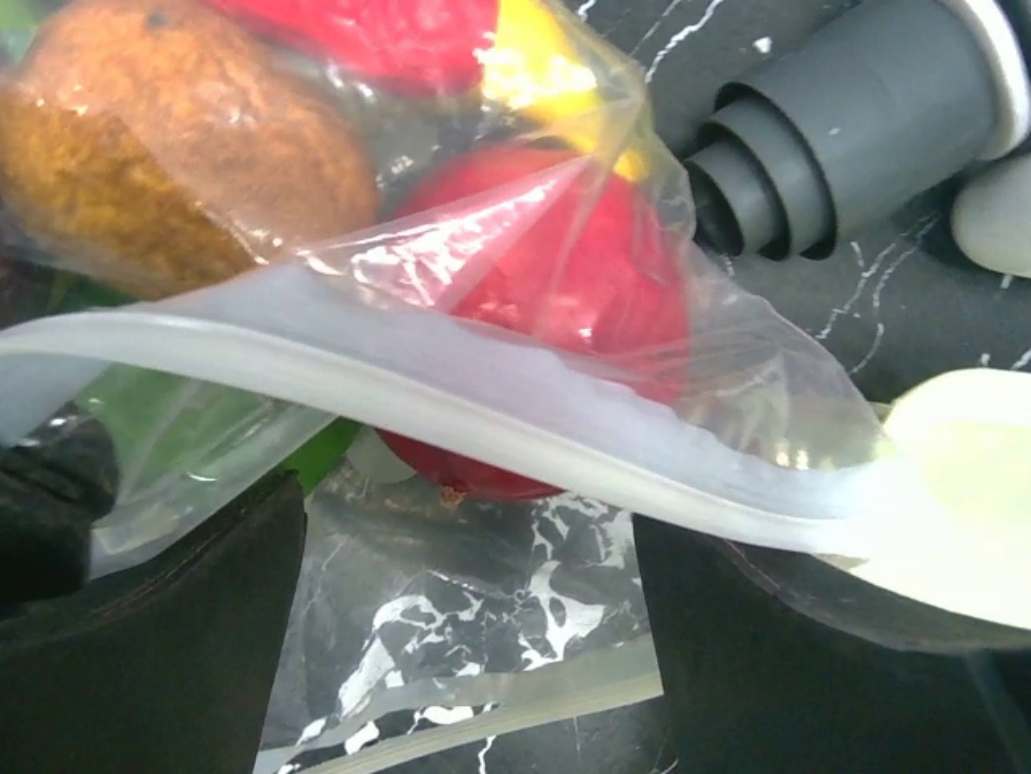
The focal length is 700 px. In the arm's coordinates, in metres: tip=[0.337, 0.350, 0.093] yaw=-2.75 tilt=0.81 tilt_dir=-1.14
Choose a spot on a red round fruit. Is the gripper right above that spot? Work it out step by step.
Red round fruit: pixel (582, 286)
Where the gripper would land: (458, 434)
Gap right in the image ≈ 0.026 m
Gap up in the image ≈ 0.037 m
Image right, in the arm's axes = (cos(yaw), sin(yaw)) = (cos(-2.75), sin(-2.75)) = (-0.924, -0.382)
Image up, in the arm's axes = (-sin(yaw), cos(yaw)) = (0.382, -0.924)
Move = gap right × image right + gap up × image up = 0.026 × (-0.924, -0.382) + 0.037 × (0.382, -0.924) = (-0.010, -0.044) m
Target = tip + move = (0.337, 0.350) + (-0.010, -0.044) = (0.327, 0.306) m
Distance to move = √((-0.010)² + (-0.044)²) = 0.045 m
Lined up (within 0.02 m)? 0.045 ≥ 0.02, so no
